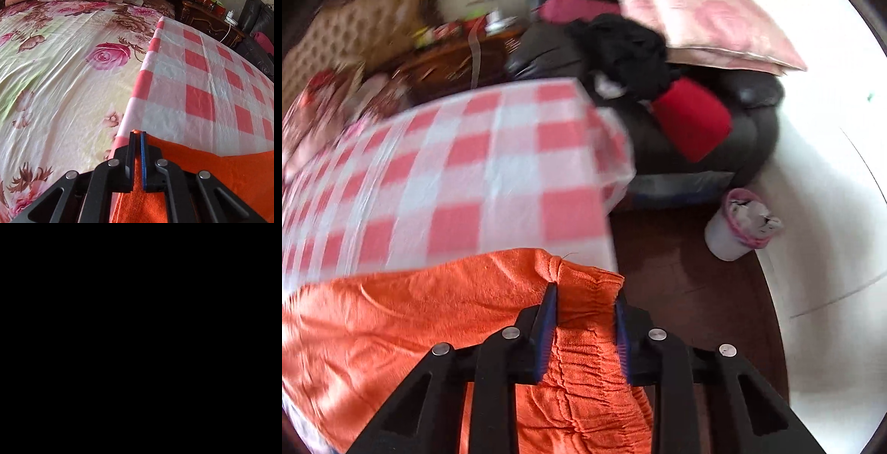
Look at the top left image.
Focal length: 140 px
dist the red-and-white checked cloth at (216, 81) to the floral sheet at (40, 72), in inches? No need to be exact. Roughly 18 inches.
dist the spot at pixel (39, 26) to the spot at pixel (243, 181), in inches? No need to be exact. Roughly 33 inches.
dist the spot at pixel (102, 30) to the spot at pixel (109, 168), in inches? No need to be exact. Roughly 21 inches.
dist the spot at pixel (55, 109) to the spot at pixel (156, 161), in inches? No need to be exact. Roughly 11 inches.
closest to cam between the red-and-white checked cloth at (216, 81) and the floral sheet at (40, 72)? the red-and-white checked cloth
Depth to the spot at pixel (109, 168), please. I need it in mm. Somewhere near 70 millimetres.
